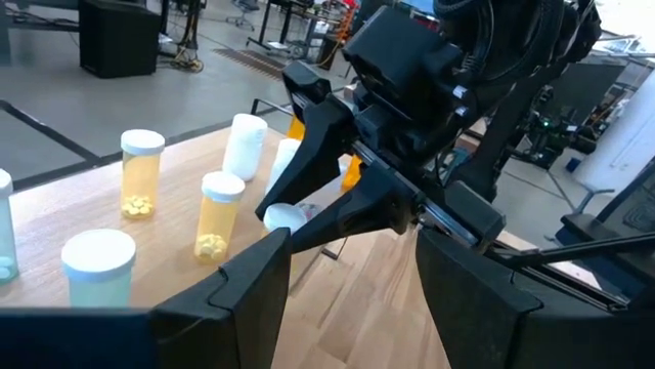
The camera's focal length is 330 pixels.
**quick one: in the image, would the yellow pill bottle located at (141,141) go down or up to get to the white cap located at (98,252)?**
Down

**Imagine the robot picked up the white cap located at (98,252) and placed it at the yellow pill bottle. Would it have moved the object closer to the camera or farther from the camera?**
Farther

